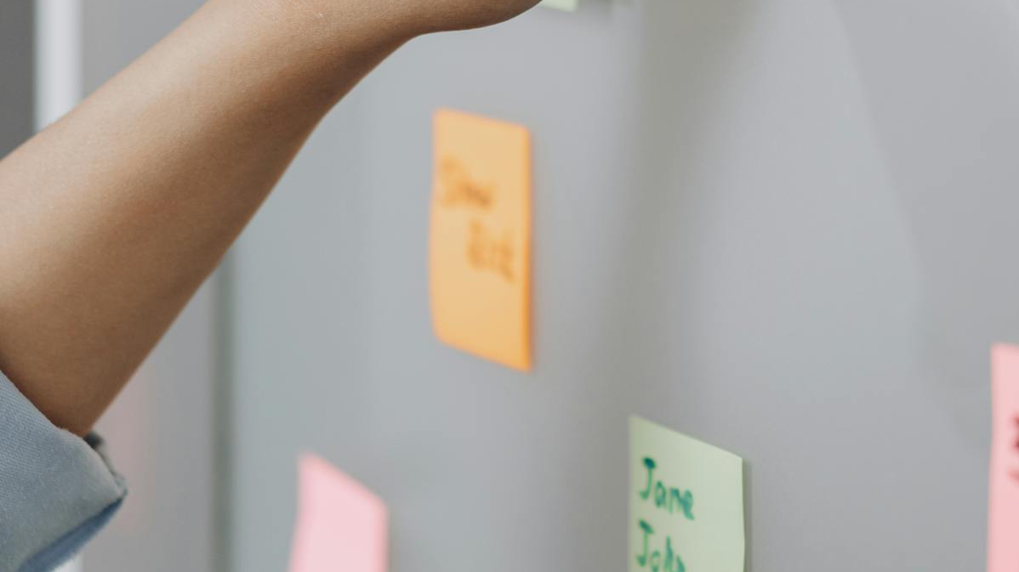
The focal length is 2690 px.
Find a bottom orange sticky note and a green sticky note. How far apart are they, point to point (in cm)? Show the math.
Bottom orange sticky note: at (480, 237), depth ≈ 82.3 cm
Green sticky note: at (686, 566), depth ≈ 73.6 cm
Gap across the image ≈ 10.5 cm
Depth gap = 82.3 − 73.6 = 8.7 cm
Straight-line distance = √(gap across the image² + depth gap²) = √(10.5² + 8.7²) = 13.6 cm
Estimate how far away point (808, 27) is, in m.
0.69
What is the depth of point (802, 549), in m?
0.70
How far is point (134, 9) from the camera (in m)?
0.97
